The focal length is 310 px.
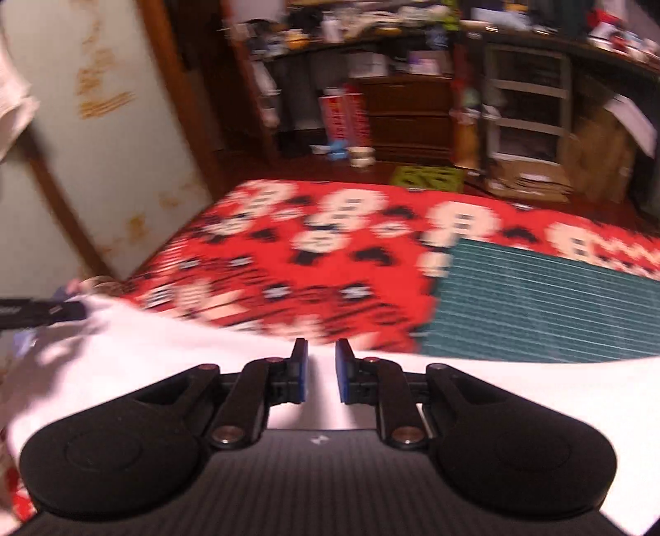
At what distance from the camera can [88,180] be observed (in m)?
0.960

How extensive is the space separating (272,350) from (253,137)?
2099 mm

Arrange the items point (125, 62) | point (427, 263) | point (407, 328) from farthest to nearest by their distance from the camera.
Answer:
point (125, 62) > point (427, 263) > point (407, 328)

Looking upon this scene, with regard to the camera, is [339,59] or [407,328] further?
[339,59]

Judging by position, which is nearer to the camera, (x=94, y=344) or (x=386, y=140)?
(x=94, y=344)

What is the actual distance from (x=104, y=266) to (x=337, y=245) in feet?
4.165

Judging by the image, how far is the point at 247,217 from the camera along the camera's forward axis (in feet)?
1.214

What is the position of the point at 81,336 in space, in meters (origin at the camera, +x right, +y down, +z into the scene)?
(-0.213, 0.058, 0.208)

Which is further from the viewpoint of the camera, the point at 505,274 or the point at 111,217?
the point at 111,217

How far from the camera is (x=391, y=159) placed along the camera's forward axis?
5.403ft

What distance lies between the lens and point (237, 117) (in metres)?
2.143

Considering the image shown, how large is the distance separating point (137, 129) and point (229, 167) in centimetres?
109.7

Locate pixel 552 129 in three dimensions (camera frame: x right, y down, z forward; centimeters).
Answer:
(125.3, -76.3, 114.9)

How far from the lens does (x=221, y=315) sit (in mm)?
250

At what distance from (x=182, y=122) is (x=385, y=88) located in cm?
105.8

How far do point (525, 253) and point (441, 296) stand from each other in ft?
0.323

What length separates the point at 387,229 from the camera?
29.1cm

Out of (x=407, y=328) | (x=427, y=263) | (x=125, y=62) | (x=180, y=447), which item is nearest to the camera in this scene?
(x=180, y=447)

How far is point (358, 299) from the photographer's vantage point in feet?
0.764

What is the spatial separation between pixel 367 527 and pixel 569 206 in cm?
152.3

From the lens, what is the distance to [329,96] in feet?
5.422

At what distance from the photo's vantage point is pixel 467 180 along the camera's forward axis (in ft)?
4.275

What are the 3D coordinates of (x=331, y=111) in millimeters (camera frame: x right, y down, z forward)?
(73, -1000, 1719)
